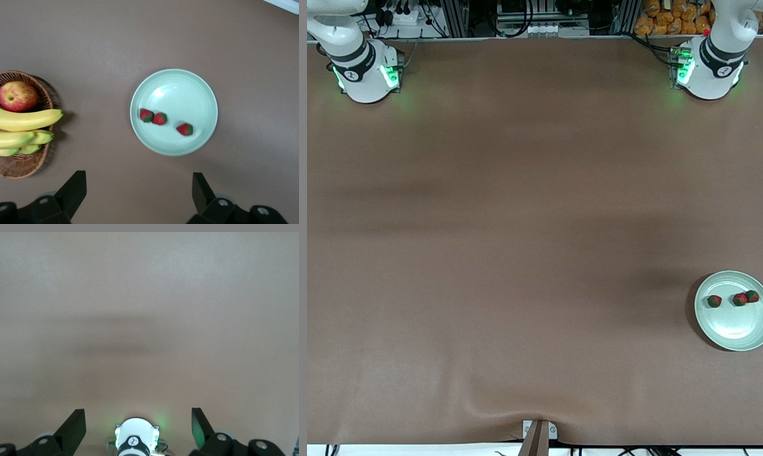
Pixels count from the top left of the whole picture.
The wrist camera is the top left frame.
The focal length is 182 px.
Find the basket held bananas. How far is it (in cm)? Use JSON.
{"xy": [28, 120], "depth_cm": 39.5}
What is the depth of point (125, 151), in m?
0.462
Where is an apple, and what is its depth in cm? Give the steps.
Pixel: (17, 95)
Endpoints: (19, 81), (19, 111)
Size in pixels = 111 - 81 = 30 px
True size ~ 6.9 cm
Distance = focal length * true size / size in pixels = 182 * 6.9 / 30 = 41.9 cm
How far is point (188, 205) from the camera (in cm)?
46.0
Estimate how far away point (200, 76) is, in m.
0.421
